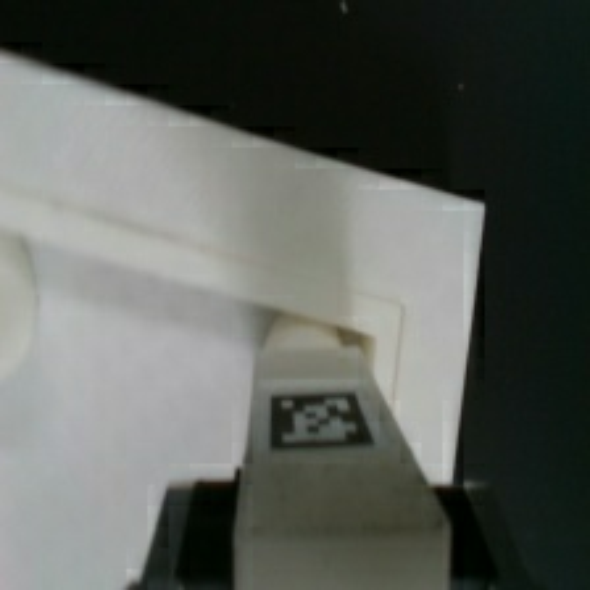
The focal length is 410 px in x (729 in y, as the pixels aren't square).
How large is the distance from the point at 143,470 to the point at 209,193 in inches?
2.86

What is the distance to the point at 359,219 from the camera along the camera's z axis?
124mm

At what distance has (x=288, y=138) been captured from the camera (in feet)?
0.488

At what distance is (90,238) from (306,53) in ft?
0.256

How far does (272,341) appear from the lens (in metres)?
0.142

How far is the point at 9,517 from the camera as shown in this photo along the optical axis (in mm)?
160

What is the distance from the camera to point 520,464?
0.162 meters

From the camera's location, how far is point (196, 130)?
12.1 cm

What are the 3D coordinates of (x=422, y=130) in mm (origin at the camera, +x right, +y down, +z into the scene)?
(44, -32, 149)

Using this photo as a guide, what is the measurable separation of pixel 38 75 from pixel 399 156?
0.115 metres

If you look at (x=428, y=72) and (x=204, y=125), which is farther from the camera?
(x=428, y=72)

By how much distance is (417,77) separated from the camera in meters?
0.147

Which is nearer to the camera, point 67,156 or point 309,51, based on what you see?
point 67,156

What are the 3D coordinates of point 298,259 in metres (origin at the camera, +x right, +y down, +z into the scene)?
(0.000, -0.005, 0.125)

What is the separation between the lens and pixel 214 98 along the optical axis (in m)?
0.147

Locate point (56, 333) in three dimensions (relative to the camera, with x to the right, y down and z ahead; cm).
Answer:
(-8.9, 0.9, 15.3)

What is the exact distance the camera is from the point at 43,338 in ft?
0.501

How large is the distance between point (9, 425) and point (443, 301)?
0.518 feet

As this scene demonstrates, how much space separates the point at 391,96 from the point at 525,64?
48mm

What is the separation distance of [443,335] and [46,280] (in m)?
0.138

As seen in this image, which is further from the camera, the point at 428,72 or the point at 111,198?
the point at 428,72
